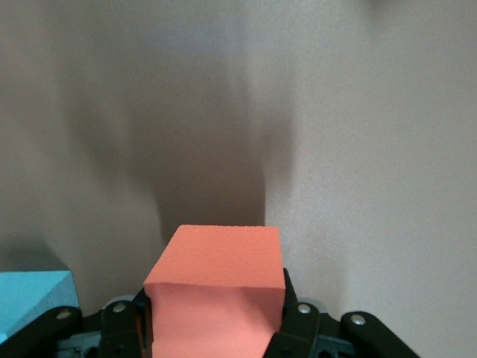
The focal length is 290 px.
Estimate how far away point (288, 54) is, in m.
0.171
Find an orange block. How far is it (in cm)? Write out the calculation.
Position in the image: (214, 286)
Endpoints: (145, 291), (284, 291)
Size in the image = 284 - 145 = 139 px
Real size ≈ 5.9 cm
Distance from the camera = focal length * real size / size in the image = 290 * 5.9 / 139 = 12.3 cm
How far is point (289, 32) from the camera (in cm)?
16.8
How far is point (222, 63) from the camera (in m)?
0.174
